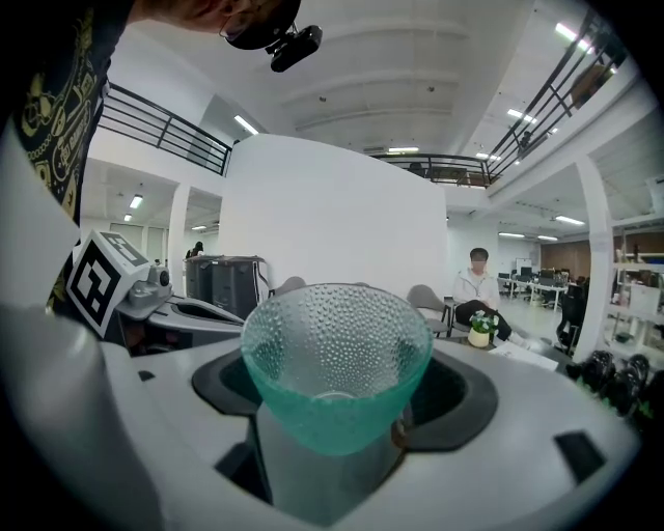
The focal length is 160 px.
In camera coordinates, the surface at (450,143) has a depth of 4.02 m.
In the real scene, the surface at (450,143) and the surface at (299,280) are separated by 6.67 m, point to point.
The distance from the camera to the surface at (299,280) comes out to 2.22 m.
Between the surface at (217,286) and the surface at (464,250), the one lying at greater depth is the surface at (464,250).
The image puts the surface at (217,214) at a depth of 4.71 m.
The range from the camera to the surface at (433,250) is 1.72 m.
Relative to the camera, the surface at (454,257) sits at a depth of 3.84 m.
